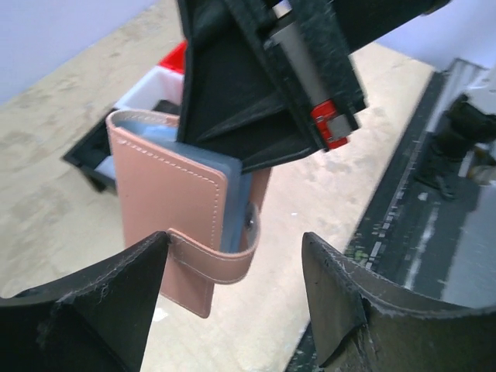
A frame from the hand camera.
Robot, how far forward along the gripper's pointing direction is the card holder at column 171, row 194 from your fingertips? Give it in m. 0.006
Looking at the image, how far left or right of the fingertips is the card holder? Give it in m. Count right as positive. -0.027
